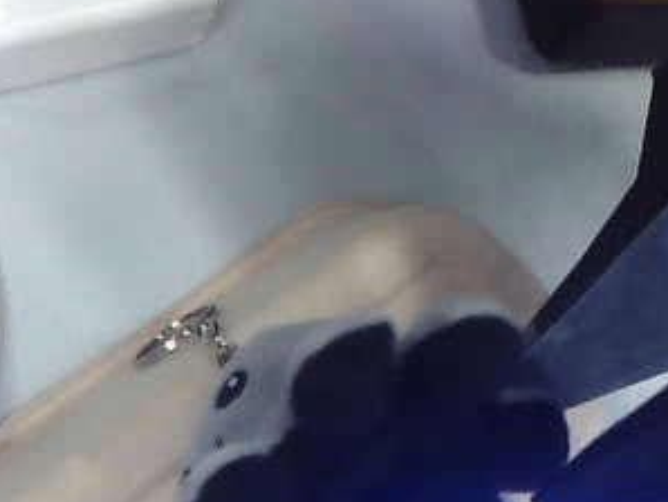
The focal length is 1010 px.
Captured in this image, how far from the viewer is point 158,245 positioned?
0.280 meters

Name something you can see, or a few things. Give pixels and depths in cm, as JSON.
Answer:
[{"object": "octopus", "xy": [353, 489], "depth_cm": 16.9}]

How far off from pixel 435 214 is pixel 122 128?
0.303ft

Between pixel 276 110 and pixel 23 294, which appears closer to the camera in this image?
pixel 23 294

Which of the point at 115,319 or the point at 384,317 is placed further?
the point at 115,319

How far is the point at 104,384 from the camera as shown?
24.4 centimetres

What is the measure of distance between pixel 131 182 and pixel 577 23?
143 millimetres

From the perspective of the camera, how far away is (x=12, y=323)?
0.262 metres

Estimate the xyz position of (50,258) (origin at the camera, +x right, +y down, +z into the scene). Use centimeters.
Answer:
(-7.4, 0.2, 27.0)

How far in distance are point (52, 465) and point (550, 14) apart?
8.10 inches

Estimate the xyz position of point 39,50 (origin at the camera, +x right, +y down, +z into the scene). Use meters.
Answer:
(-0.074, -0.050, 0.263)

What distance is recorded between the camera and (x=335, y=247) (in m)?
0.255

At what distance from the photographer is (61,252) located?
27.1cm

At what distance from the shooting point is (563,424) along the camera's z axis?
18.9 centimetres

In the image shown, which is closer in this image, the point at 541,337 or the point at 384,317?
the point at 541,337

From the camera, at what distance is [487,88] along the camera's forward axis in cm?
33.0

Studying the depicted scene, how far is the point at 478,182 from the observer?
319 mm

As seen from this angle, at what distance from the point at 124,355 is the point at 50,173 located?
0.175 feet
